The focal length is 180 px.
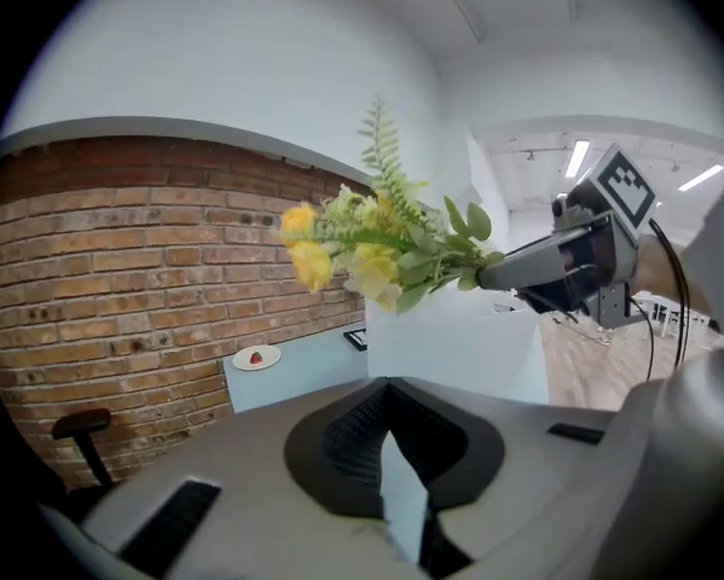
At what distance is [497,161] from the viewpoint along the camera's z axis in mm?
2249

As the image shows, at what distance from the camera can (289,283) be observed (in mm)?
652

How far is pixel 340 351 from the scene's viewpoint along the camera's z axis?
23.83 inches

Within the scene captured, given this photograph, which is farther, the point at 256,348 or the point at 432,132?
the point at 432,132

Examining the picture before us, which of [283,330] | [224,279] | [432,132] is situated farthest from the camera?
[432,132]

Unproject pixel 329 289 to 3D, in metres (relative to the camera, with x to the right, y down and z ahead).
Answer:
(-0.138, -0.003, 0.769)

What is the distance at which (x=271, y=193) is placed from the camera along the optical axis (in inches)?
21.87

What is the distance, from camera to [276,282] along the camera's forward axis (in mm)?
618

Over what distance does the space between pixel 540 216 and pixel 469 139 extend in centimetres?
482.4

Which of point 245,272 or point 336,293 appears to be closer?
point 245,272

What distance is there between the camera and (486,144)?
1912 mm

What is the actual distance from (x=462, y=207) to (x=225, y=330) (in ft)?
5.129

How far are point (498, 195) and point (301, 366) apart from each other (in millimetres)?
4231

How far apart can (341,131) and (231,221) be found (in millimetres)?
498

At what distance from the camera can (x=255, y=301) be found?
576 millimetres

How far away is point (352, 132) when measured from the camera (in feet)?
1.880

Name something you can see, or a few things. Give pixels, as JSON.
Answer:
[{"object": "brick wall", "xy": [127, 262]}]

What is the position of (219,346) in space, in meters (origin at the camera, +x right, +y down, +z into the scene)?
(-0.463, 0.181, 0.504)
